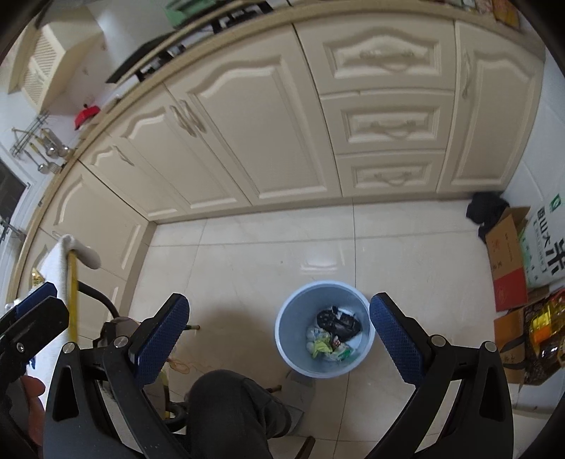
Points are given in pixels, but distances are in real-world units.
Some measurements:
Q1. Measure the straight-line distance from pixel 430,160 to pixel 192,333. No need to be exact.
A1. 120 centimetres

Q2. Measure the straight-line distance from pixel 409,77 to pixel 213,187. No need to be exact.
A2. 84 centimetres

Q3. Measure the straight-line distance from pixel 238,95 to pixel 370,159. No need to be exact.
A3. 46 centimetres

